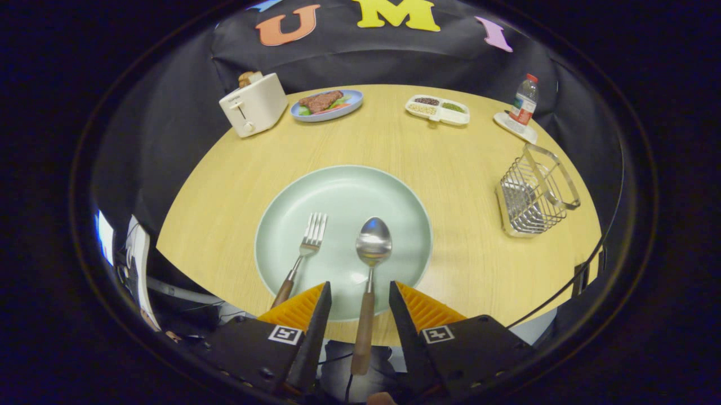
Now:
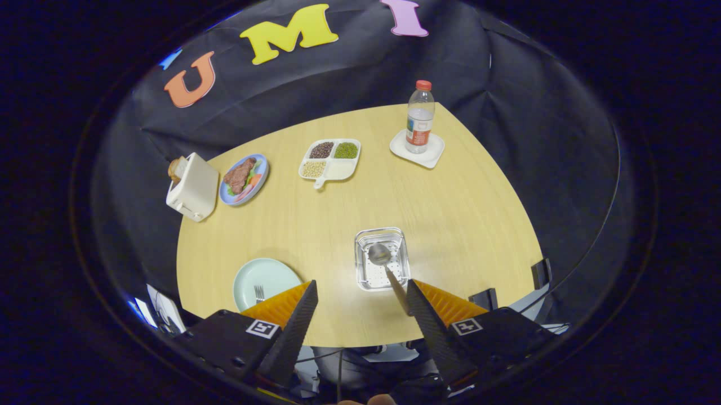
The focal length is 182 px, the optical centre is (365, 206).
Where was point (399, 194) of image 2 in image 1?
[510, 151]
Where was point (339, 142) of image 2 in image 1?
[444, 101]
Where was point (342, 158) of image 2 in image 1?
[453, 110]
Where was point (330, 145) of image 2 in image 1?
[435, 100]
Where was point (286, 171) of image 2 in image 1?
[383, 108]
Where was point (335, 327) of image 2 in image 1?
[451, 296]
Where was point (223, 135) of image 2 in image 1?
[299, 77]
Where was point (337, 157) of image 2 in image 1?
[447, 108]
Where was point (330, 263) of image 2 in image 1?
[453, 195]
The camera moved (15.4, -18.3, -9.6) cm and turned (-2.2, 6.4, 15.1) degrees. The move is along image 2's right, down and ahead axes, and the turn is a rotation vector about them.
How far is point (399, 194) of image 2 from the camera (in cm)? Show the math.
In image 1: (510, 151)
Lens distortion: too large to triangulate
Depth by eye ~ 39.0 cm
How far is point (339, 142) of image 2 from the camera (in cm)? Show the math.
In image 1: (444, 101)
Lens distortion: too large to triangulate
Depth by eye ~ 48.7 cm
